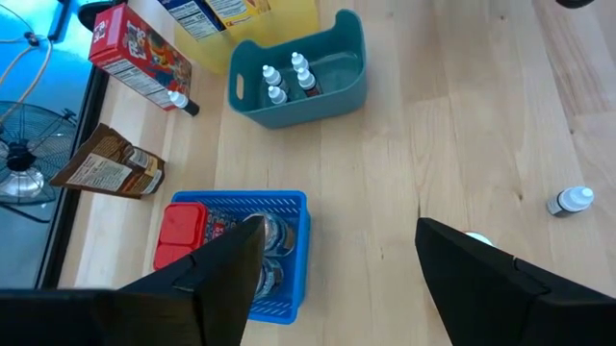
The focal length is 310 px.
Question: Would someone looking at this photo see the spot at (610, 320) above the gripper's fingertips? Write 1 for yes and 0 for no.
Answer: 0

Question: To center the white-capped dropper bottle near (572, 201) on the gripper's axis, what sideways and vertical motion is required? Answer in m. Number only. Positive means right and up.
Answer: [0.185, -0.041]

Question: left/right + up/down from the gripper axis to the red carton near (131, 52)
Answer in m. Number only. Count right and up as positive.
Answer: [-0.222, 0.068]

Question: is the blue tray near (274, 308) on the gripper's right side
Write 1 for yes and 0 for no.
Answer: 0

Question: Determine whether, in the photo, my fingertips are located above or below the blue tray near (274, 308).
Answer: above

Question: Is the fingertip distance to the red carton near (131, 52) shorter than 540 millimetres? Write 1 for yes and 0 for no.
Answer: 1

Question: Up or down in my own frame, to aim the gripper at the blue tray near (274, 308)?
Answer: down

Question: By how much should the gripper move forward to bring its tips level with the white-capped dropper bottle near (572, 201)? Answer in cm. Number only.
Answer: 11.5

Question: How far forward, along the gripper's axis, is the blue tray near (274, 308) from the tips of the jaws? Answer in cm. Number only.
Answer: 12.5

